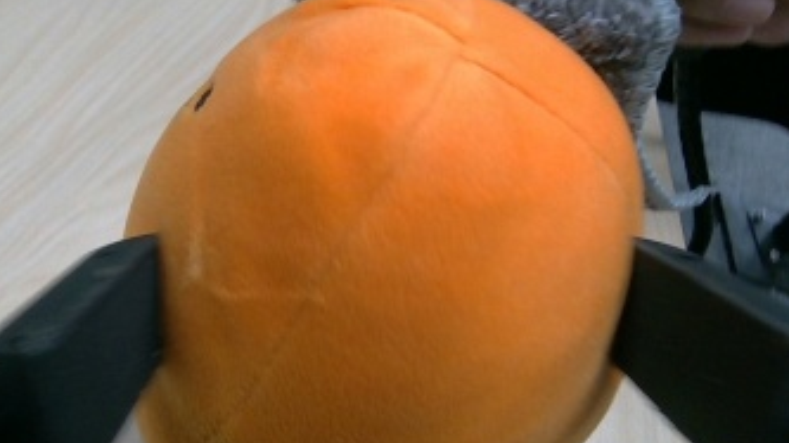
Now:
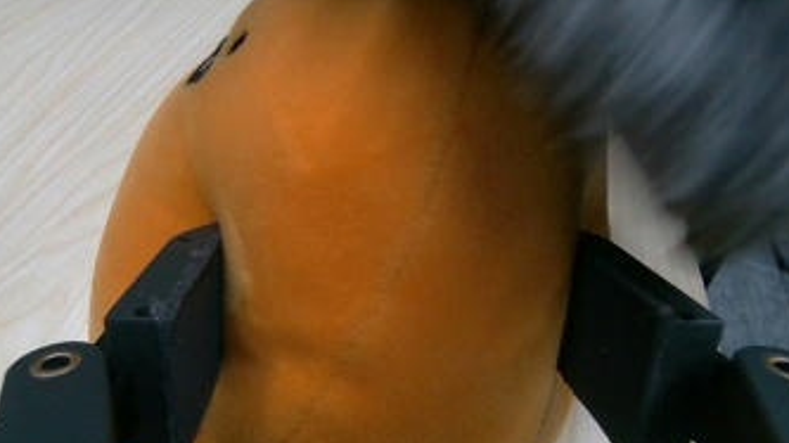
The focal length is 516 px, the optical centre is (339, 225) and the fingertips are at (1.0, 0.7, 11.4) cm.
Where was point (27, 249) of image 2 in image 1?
[75, 206]
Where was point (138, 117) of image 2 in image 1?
[174, 83]
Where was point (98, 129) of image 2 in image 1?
[135, 91]
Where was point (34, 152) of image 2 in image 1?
[73, 110]
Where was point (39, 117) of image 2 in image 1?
[75, 74]
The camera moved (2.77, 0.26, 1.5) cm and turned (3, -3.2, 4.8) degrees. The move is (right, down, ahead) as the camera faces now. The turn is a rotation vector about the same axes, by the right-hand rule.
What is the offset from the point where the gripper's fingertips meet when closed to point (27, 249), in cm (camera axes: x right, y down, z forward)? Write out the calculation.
Match in image 1: (75, 206)
Lens distortion: small
With the camera's turn undone = (75, 206) rotated by (-3, 3.2, -4.8) degrees = (111, 254)
Disparity in x = 111 − 27 = 84 px
Pixels from centre = 111 − 339 = -228 px
Depth = (focal length × move right − pixels from centre × move ahead) / disparity = (516 × 2.77 − (-228) × 1.5) / 84 = (1429.32 − (-342)) / 84 = 1771.32 / 84 = 21.1 cm
Right of the camera = (x − centre x) × depth / focal length = (27 − 339) × 21.1 / 516 = -12.8 cm
Down from the camera = (y − centre y) × depth / focal length = (249 − 225) × 21.1 / 516 = 1.0 cm
From the fingertips = (right, down, depth) − fingertips = (-12.8, 1.0, 21.1) − (1.0, 0.7, 11.4) = (-13.8, 0.3, 9.7) cm
Would the fingertips close on that exact spot? no
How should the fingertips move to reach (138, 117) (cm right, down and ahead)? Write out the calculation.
Match in image 1: (174, 83)
Lens distortion: small
With the camera's turn undone = (174, 83) rotated by (-3, 3.2, -4.8) degrees = (197, 126)
Disparity in x = 197 − 138 = 59 px
Pixels from centre = 197 − 339 = -142 px
Depth = (focal length × move right − pixels from centre × move ahead) / disparity = (516 × 2.77 − (-142) × 1.5) / 59 = (1429.32 − (-213)) / 59 = 1642.32 / 59 = 27.8 cm
Right of the camera = (x − centre x) × depth / focal length = (138 − 339) × 27.8 / 516 = -10.8 cm
Down from the camera = (y − centre y) × depth / focal length = (117 − 225) × 27.8 / 516 = -5.8 cm
From the fingertips = (right, down, depth) − fingertips = (-10.8, -5.8, 27.8) − (1.0, 0.7, 11.4) = (-11.8, -6.5, 16.4) cm
Would the fingertips close on that exact spot? no
